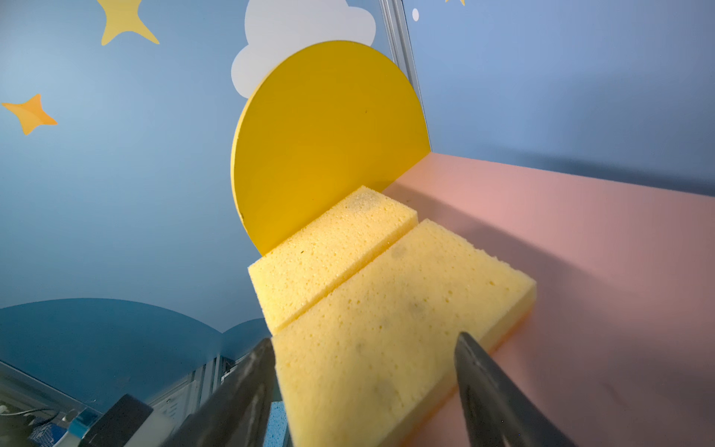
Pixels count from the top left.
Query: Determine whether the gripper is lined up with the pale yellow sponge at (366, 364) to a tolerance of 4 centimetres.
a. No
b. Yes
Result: b. Yes
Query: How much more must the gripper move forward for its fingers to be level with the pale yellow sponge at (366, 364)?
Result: 6 millimetres.
